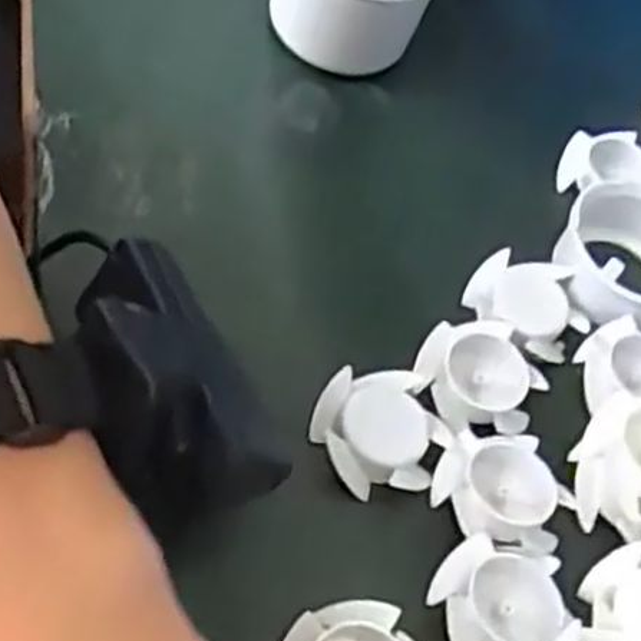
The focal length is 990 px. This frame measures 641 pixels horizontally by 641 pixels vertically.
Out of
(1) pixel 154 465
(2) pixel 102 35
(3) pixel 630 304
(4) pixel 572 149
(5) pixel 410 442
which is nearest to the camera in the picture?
(1) pixel 154 465

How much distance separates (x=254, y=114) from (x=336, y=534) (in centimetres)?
16.8

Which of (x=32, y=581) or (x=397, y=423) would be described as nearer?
(x=32, y=581)

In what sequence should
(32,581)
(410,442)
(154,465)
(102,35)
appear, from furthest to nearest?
(102,35) → (410,442) → (154,465) → (32,581)

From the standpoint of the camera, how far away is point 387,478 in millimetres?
294

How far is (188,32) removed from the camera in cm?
41.9

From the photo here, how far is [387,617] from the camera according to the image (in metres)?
0.267

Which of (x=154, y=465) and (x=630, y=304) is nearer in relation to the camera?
(x=154, y=465)

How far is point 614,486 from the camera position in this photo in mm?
308

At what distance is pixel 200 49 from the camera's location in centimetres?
41.2

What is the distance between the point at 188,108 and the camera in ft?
1.344

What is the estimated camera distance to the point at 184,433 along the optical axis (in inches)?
9.43

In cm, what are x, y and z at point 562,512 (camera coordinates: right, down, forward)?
(7.3, 5.8, 30.2)

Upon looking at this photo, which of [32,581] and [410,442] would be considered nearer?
[32,581]

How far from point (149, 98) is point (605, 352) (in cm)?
22.1

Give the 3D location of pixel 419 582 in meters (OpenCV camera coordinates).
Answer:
(0.029, 0.076, 0.289)

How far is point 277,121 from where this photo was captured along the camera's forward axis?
37.2cm

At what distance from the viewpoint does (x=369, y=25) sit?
0.365 metres

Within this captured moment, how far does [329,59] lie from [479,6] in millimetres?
98

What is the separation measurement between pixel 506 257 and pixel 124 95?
192mm

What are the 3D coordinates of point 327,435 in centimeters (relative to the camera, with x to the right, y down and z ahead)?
(0.2, 3.4, 29.4)

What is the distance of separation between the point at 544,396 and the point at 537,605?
0.068 m

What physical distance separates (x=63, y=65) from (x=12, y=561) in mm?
301
